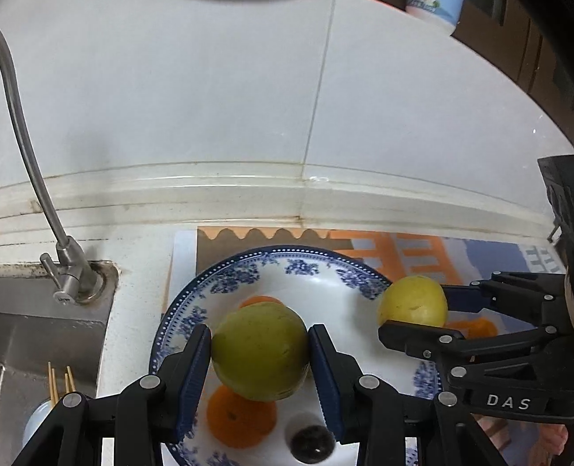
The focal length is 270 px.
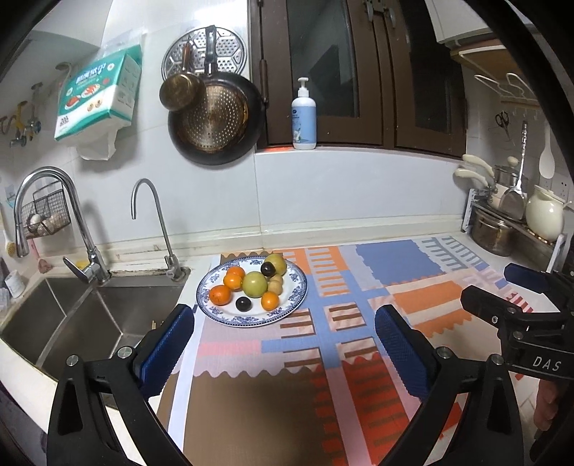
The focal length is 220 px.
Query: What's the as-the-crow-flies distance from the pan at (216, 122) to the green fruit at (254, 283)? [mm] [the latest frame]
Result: About 340 millimeters
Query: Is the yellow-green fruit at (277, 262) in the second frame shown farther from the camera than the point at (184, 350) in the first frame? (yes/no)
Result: Yes
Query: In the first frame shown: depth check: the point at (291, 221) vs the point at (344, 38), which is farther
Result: The point at (291, 221)
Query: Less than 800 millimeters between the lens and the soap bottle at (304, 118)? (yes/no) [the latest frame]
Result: Yes
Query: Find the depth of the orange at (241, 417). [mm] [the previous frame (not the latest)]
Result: About 121 millimeters
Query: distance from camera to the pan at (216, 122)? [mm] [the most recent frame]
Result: About 397 millimeters
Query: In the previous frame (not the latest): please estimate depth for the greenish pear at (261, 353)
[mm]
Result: About 94 millimeters
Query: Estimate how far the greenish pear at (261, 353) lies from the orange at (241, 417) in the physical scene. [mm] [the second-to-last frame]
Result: About 63 millimeters
